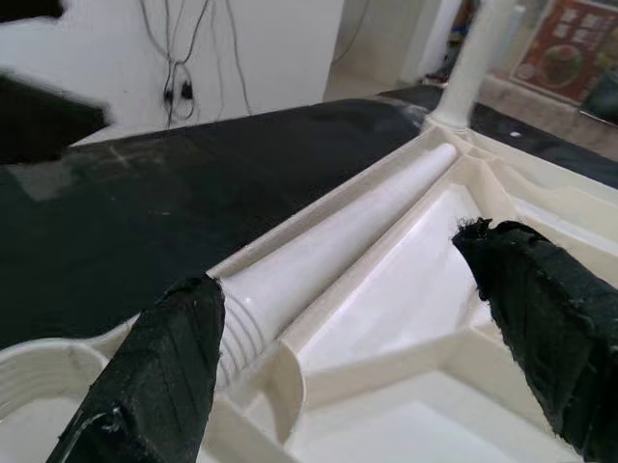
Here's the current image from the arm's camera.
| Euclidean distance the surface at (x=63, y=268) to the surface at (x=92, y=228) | 1.3 inches. |
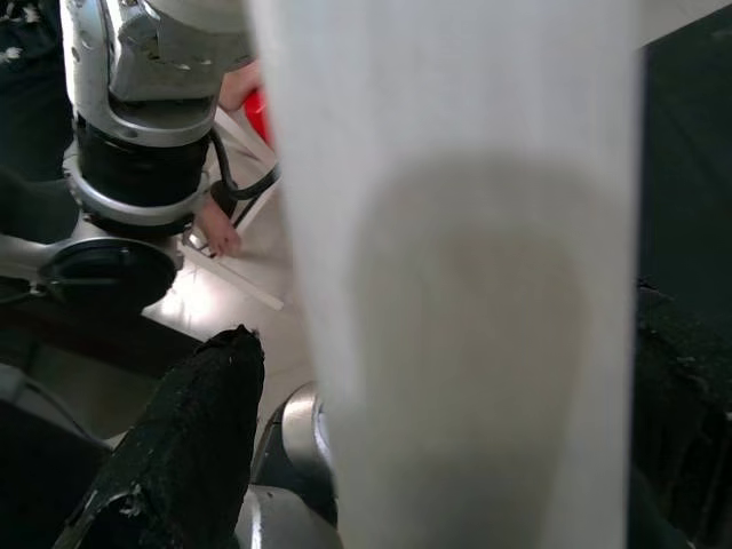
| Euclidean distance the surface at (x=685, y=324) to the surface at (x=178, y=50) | 7.0 inches. |
